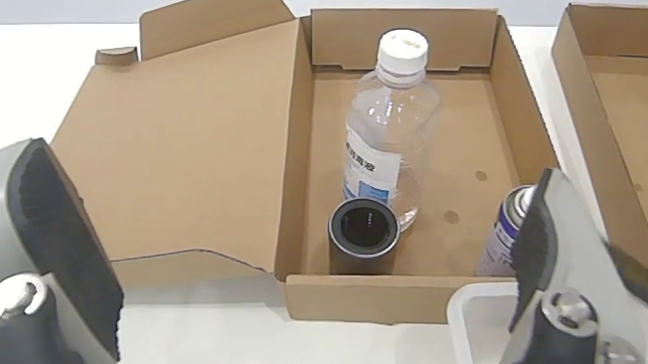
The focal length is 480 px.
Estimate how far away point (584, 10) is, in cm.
51.0
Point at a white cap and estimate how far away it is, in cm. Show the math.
Location: (403, 50)
Edges: (399, 87), (405, 30)
Apparent size = sqrt((405 - 399)^2 + (87 - 30)^2) = 57 px
Actual size ≈ 3.5 cm
Depth = focal length * actual size / apparent size = 480 * 3.5 / 57 = 29.5 cm
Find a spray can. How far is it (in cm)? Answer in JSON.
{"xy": [495, 262], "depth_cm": 34.1}
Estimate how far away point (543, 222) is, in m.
0.10
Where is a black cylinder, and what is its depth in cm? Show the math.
Location: (363, 233)
Edges: (363, 198), (363, 273)
Apparent size = 273 - 198 = 75 px
Actual size ≈ 5.4 cm
Depth = focal length * actual size / apparent size = 480 * 5.4 / 75 = 34.6 cm
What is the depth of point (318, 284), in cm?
32.0
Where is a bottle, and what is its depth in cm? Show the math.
Location: (394, 108)
Edges: (347, 118), (431, 136)
Apparent size = sqrt((431 - 347)^2 + (136 - 118)^2) = 86 px
Actual size ≈ 5.9 cm
Depth = focal length * actual size / apparent size = 480 * 5.9 / 86 = 32.9 cm
